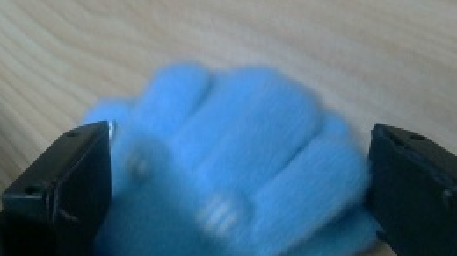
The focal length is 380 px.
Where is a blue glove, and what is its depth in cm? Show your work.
Position in the image: (238, 216)
Edges: (113, 201), (361, 201)
Size in pixels = 361 − 113 = 248 px
Real size ≈ 5.8 cm
Depth = focal length × real size / size in pixels = 380 × 5.8 / 248 = 8.9 cm
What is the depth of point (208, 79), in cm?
11.0
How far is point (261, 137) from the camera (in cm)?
9.0
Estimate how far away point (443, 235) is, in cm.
6.7
